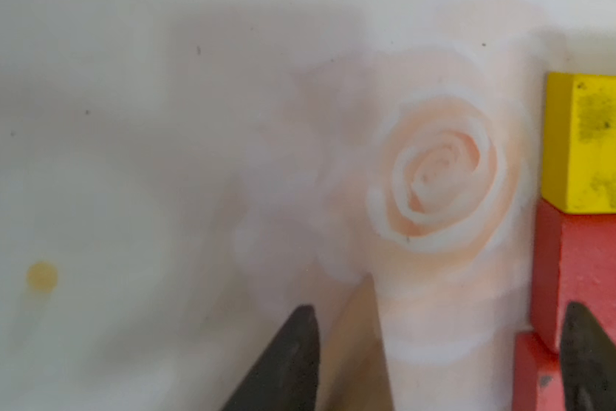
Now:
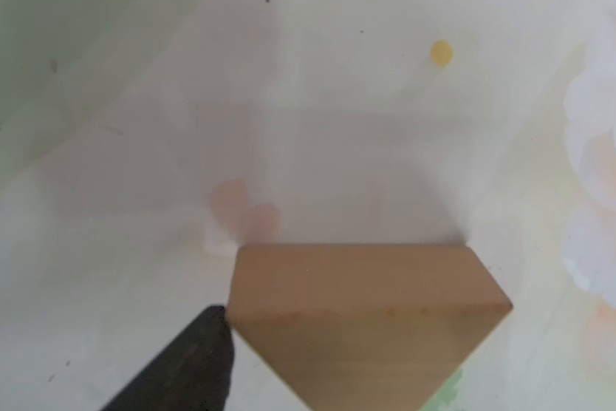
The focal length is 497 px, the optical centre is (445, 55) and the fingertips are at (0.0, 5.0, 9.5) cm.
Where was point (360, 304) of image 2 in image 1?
out of view
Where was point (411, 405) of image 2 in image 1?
out of view
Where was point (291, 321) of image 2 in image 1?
out of view
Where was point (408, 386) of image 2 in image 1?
out of view
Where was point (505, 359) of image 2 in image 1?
out of view
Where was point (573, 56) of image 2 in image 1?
[227, 199]
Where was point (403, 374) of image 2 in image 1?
out of view
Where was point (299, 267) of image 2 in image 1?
out of view
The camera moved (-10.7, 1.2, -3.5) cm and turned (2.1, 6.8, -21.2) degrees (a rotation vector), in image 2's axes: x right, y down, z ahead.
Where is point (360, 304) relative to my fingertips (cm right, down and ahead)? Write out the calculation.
Match in image 1: out of view, so can't triangulate
Estimated depth ≈ 9.8 cm
Right of the camera ≈ -1.7 cm
Down from the camera ≈ 4.6 cm
From the fingertips = (right, down, depth) − fingertips = (-1.7, 4.6, 9.8) − (0.0, 5.0, 9.5) = (-1.7, -0.4, 0.3) cm
Between the fingers? yes
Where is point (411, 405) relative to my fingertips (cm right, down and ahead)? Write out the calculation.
Match in image 1: out of view, so can't triangulate
Estimated depth ≈ 10.3 cm
Right of the camera ≈ -0.7 cm
Down from the camera ≈ 6.8 cm
From the fingertips = (right, down, depth) − fingertips = (-0.7, 6.8, 10.3) − (0.0, 5.0, 9.5) = (-0.7, 1.8, 0.8) cm
Between the fingers? no
